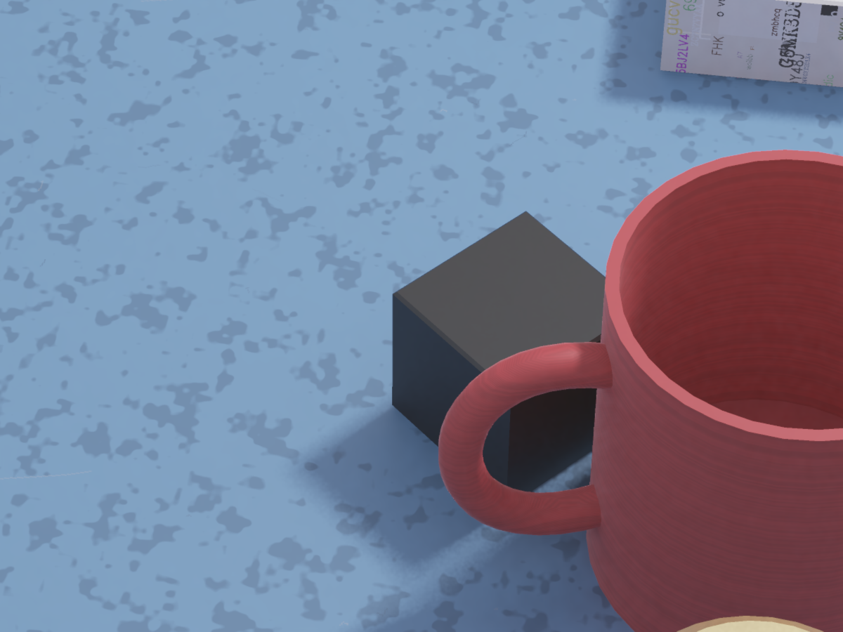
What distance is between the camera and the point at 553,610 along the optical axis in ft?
2.37

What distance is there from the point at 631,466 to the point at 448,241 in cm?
13.5

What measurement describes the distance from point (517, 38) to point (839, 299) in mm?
159

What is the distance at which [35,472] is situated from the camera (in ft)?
2.45

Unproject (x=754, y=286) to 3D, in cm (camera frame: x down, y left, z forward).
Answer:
(-0.7, -7.7, 72.8)

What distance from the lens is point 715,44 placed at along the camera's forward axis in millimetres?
831

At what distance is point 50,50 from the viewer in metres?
0.84

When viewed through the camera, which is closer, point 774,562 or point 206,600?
point 774,562

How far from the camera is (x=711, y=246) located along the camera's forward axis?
714 mm

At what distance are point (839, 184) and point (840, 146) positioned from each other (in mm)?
124

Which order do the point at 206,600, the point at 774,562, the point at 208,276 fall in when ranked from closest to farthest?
the point at 774,562, the point at 206,600, the point at 208,276

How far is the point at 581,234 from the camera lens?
31.52 inches

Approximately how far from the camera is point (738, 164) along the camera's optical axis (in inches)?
27.40

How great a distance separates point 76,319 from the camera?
0.78m

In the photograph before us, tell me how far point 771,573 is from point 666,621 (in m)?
0.04

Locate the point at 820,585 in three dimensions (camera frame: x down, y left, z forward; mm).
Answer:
(59, -87, 680)

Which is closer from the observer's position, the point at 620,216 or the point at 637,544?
the point at 637,544
